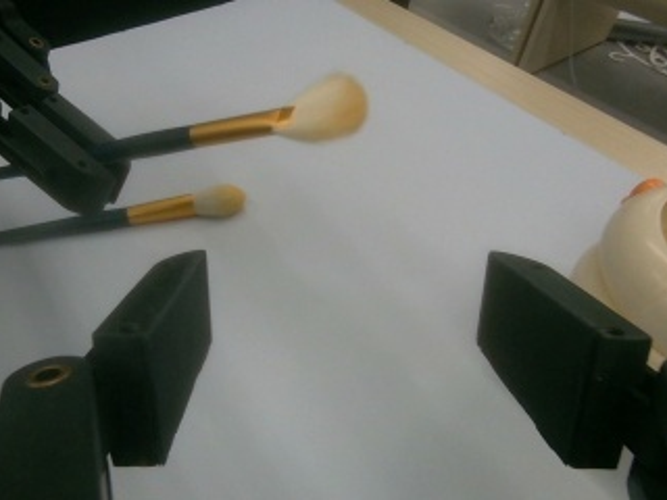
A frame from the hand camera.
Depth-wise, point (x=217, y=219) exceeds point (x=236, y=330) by 5.4 centimetres.
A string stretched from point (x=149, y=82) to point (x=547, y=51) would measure 165.3 centimetres.
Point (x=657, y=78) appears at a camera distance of 174.8 centimetres.
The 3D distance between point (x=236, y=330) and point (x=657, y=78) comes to 206.0 centimetres.
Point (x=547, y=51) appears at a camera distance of 166.5 centimetres.
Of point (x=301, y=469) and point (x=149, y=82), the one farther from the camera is point (x=149, y=82).
